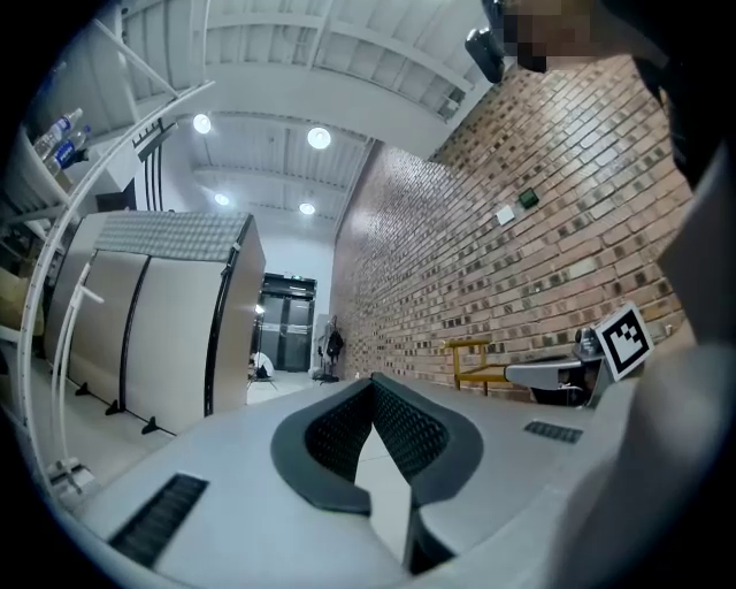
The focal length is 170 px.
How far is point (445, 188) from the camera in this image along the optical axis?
3.972 ft

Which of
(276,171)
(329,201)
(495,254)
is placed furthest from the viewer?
(329,201)

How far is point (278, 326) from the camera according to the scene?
16.570 ft

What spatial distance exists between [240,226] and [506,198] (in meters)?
1.821

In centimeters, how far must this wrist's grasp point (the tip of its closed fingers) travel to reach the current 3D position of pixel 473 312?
99.3

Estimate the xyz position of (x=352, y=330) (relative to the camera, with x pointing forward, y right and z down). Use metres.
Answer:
(2.998, -0.301, 0.701)

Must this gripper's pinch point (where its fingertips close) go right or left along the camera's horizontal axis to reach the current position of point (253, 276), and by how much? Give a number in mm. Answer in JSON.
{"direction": "left", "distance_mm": 1165}

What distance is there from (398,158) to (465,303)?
229.8cm

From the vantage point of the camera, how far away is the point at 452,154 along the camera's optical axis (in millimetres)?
1132

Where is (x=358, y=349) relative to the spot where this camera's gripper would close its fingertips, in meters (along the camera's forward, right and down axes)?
(2.483, -0.183, 0.845)

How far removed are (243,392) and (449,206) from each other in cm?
247.4

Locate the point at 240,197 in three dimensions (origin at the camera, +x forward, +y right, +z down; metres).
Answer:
(5.089, -4.740, -3.458)

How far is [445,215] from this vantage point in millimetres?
1200

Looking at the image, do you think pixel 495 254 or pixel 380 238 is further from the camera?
pixel 380 238

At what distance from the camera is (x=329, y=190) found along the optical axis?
5.190 metres

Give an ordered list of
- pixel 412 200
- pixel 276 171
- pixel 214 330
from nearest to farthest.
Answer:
pixel 214 330
pixel 412 200
pixel 276 171

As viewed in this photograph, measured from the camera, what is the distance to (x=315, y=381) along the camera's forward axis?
3659 millimetres

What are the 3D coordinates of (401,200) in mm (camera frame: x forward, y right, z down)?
(1887, 379, -1059)

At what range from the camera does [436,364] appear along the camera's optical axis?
1.103 m

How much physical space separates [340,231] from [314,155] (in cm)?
256.6

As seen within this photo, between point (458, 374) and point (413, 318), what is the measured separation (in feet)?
3.008

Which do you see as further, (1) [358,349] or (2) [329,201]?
(2) [329,201]

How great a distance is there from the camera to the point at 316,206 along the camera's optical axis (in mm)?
5981

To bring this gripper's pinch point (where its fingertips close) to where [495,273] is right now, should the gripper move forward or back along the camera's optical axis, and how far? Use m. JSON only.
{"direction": "forward", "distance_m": 0.694}

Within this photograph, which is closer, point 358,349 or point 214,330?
point 214,330

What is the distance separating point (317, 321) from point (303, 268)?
6.846ft

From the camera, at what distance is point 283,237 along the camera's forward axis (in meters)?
5.834
